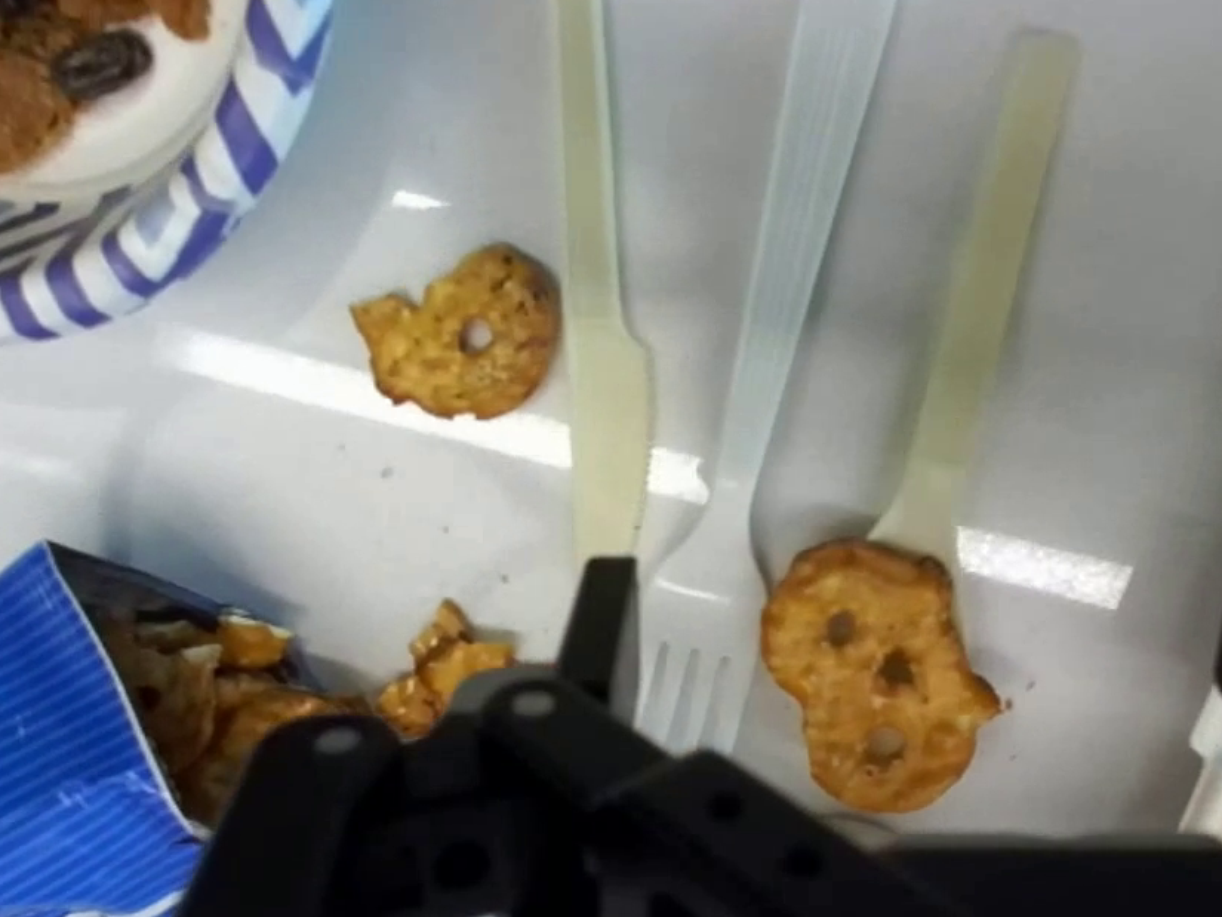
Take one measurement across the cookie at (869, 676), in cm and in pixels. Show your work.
Actual span: about 3.6 cm
Edges: (800, 704), (962, 639)
Span in the image = sqrt((962 - 800)^2 + (704 - 639)^2) = 175 px
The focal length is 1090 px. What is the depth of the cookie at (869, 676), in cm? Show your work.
Distance from the camera = focal length * actual span / span in the image = 1090 * 3.6 / 175 = 22.4 cm
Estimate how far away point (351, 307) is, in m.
0.225
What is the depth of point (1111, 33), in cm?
20.1
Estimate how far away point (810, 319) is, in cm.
21.8
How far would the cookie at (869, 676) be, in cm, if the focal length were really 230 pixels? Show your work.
Distance from the camera = focal length * actual span / span in the image = 230 * 3.6 / 175 = 4.7 cm
